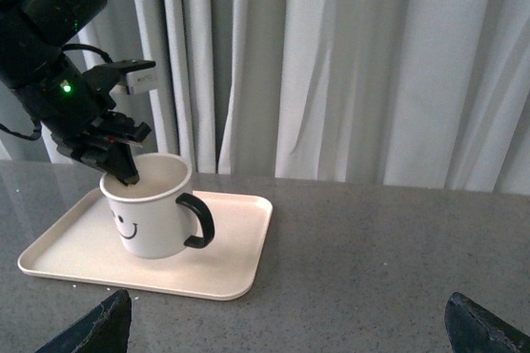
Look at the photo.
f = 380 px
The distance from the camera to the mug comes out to 40.5 centimeters.
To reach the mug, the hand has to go left.
